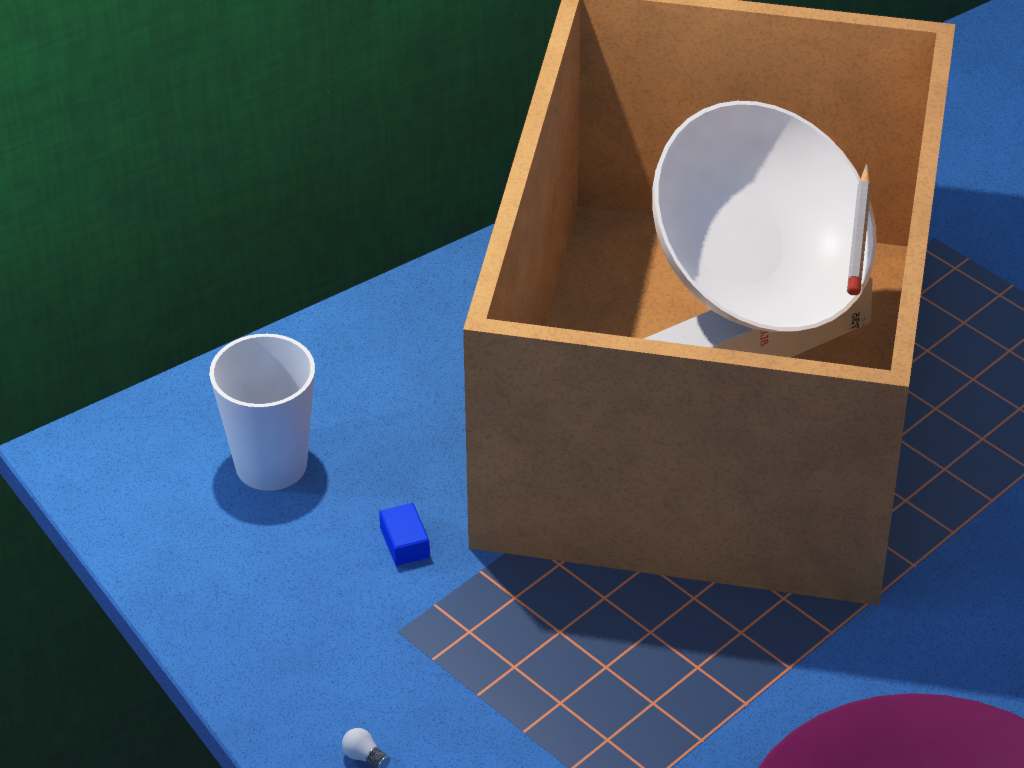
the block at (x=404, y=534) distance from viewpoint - 6.6 ft
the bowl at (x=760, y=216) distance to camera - 6.8 ft
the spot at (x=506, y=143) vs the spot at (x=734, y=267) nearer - the spot at (x=734, y=267)
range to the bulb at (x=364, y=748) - 6.1 ft
